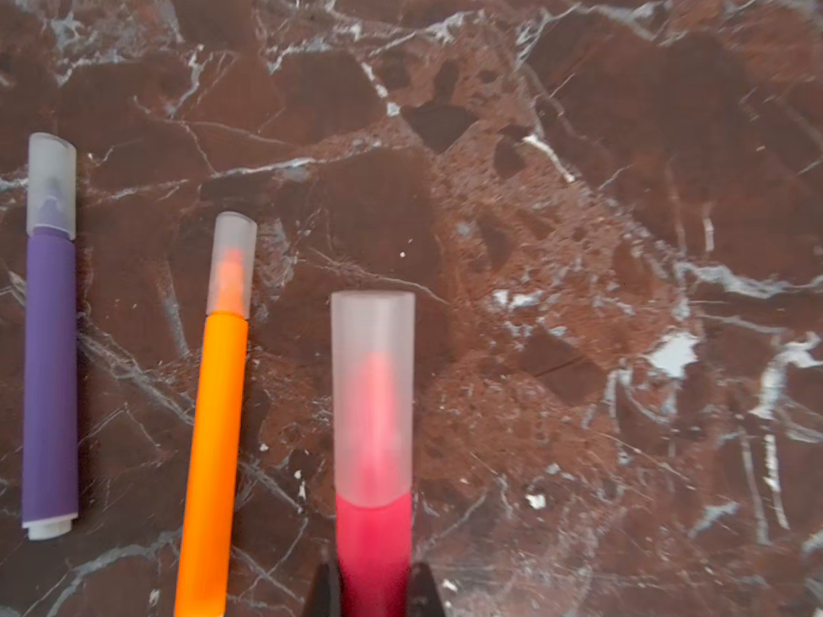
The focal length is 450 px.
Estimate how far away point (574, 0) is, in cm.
20.9
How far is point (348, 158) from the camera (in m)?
0.189
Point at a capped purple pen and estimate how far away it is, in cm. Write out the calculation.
Location: (50, 380)
Edges: (50, 134), (50, 538)
Span in the image = 538 - 134 = 404 px
Actual span ~ 13.7 cm
Distance = focal length * actual span / span in the image = 450 * 13.7 / 404 = 15.3 cm
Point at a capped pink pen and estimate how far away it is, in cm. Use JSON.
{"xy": [373, 540], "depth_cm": 8.4}
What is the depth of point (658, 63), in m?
0.204
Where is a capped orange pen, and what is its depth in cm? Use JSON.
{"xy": [215, 463], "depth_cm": 15.2}
